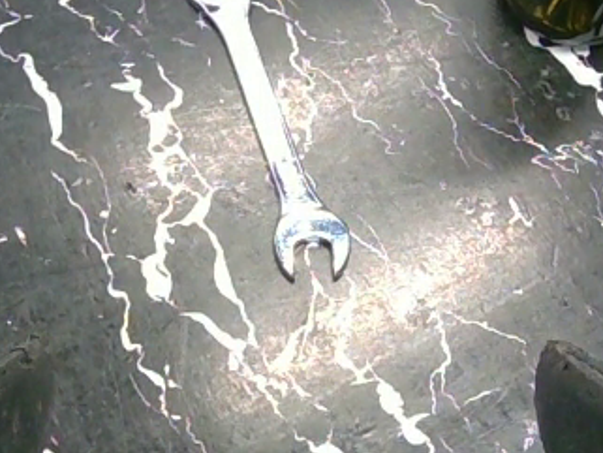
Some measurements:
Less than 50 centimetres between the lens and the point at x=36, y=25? Yep.
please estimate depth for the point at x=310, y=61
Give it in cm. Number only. 38.7
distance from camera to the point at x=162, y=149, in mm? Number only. 370
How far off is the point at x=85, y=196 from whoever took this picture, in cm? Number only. 36.1
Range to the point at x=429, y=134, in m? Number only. 0.374
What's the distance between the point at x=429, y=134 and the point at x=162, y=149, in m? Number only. 0.122
